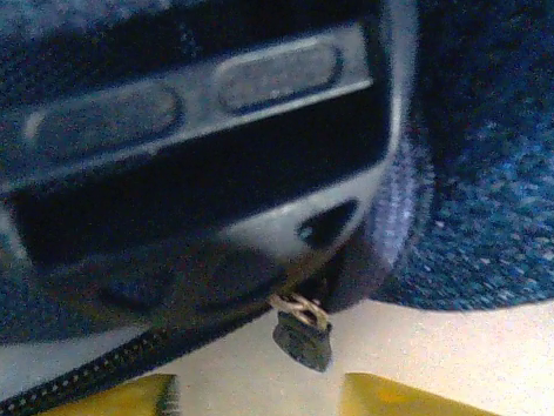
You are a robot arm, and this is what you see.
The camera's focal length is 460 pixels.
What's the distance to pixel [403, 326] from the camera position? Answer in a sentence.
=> Pixel [403, 326] has a depth from the camera of 0.110 meters.
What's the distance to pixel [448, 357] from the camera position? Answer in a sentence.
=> Pixel [448, 357] has a depth from the camera of 0.108 meters.
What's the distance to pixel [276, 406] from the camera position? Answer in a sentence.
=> Pixel [276, 406] has a depth from the camera of 0.105 meters.
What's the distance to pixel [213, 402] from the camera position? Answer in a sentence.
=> Pixel [213, 402] has a depth from the camera of 0.103 meters.
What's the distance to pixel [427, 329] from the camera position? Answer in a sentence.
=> Pixel [427, 329] has a depth from the camera of 0.110 meters.
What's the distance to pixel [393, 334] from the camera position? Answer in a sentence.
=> Pixel [393, 334] has a depth from the camera of 0.110 meters.
